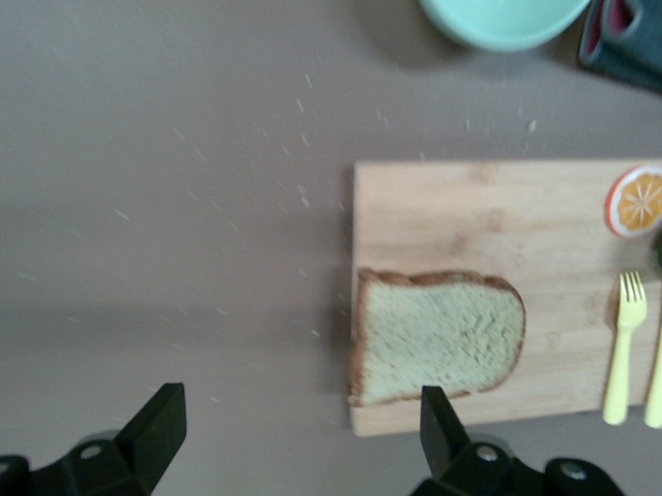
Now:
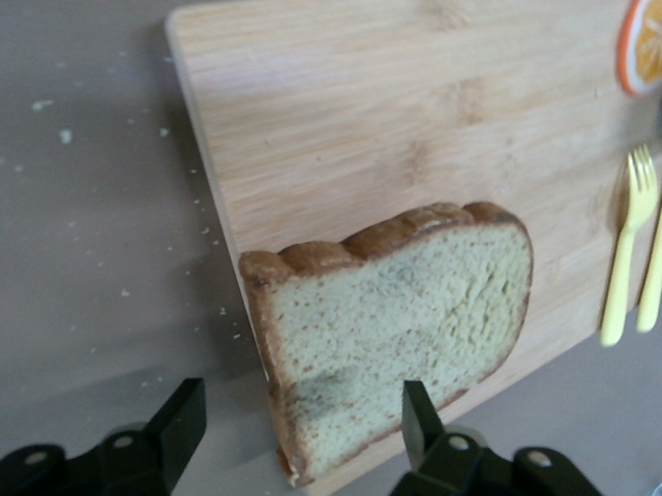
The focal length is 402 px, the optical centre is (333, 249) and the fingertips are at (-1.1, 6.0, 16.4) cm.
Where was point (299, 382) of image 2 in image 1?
[369, 338]
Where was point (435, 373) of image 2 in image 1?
[448, 370]
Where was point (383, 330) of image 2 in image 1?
[420, 327]
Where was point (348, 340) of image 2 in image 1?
[399, 326]
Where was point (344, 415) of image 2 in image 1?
[388, 371]
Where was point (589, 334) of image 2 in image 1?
[591, 407]
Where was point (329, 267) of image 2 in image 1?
[398, 282]
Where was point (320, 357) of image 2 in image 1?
[383, 328]
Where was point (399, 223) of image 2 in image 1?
[441, 273]
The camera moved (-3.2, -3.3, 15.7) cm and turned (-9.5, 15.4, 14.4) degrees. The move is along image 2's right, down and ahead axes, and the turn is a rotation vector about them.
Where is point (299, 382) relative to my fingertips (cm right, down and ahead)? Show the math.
In image 1: (369, 338)
Lens distortion: small
Without the rotation = (369, 338) rotated by (9.5, -15.4, -14.4) degrees = (274, 273)
Disparity in y = 273 - 382 = -109 px
Pixels from centre = 273 - 249 = 24 px
Depth = (focal length * move down - pixels from centre * move ahead) / disparity = (402 * (-3.3) - 24 * 15.7) / (-109) = (-1326.6 - 376.8) / (-109) = -1703.4 / (-109) = 15.6 cm
Right of the camera = (x - centre x) * depth / focal length = (299 - 333) * 15.6 / 402 = -1.3 cm
Down from the camera = (y - centre y) * depth / focal length = (382 - 249) * 15.6 / 402 = 5.2 cm
Offset = (right, down, depth) - fingertips = (-1.3, 5.2, 15.6) - (-1.1, 6.0, 16.4) = (-0.2, -0.8, -0.8) cm
Between the fingers? yes
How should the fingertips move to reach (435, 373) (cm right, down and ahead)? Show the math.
In image 1: (448, 370)
Lens distortion: small
Without the rotation = (448, 370) rotated by (9.5, -15.4, -14.4) degrees = (352, 280)
Disparity in y = 280 - 373 = -93 px
Pixels from centre = 280 - 249 = 31 px
Depth = (focal length * move down - pixels from centre * move ahead) / disparity = (402 * (-3.3) - 31 * 15.7) / (-93) = (-1326.6 - 486.7) / (-93) = -1813.3 / (-93) = 19.5 cm
Right of the camera = (x - centre x) * depth / focal length = (435 - 333) * 19.5 / 402 = 4.9 cm
Down from the camera = (y - centre y) * depth / focal length = (373 - 249) * 19.5 / 402 = 6.0 cm
Offset = (right, down, depth) - fingertips = (4.9, 6.0, 19.5) - (-1.1, 6.0, 16.4) = (6.0, 0.0, 3.1) cm
Between the fingers? no
